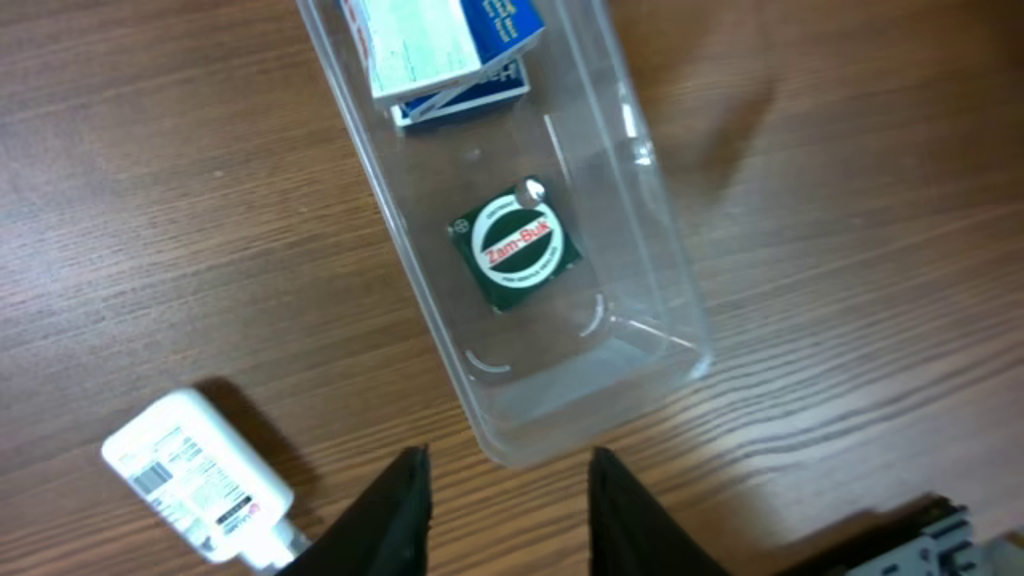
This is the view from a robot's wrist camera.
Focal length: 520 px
Judging by the image, how wide do you think the green Zam-Buk box is (centimetres)? Just the number.
5.9
Depth of the white bottle from the viewer (centimetres)? Just the number.
28.0
The white bottle at (180, 455) and the green Zam-Buk box at (509, 239): distance (centimetres)? Just the number.
21.6
Estimate the distance from the camera to the green Zam-Buk box. Use centimetres. Just the number.
29.9
